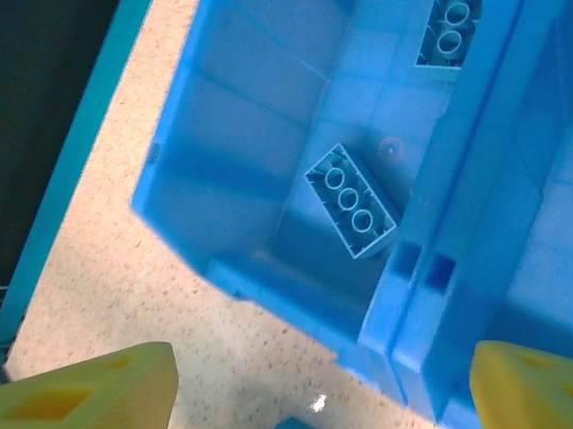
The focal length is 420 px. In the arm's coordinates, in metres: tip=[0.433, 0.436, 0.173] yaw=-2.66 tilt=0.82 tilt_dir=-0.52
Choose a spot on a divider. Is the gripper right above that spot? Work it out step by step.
Divider: at (473, 150)
Spot straight below the gripper: (392, 341)
Offset right in the image ≈ 0.030 m
Offset up in the image ≈ 0.058 m
Image right, in the arm's axes = (cos(yaw), sin(yaw)) = (cos(-2.66), sin(-2.66)) = (-0.886, -0.463)
Image up, in the arm's axes = (-sin(yaw), cos(yaw)) = (0.463, -0.886)
Move = offset right × image right + offset up × image up = 0.030 × (-0.886, -0.463) + 0.058 × (0.463, -0.886) = (0.000, -0.065) m
Goal = tip + move = (0.433, 0.436) + (0.000, -0.065) = (0.433, 0.371) m
Length of the move = √(0.000² + (-0.065)²) = 0.065 m
Lined up (within 0.02 m)? 0.065 ≥ 0.02, so no
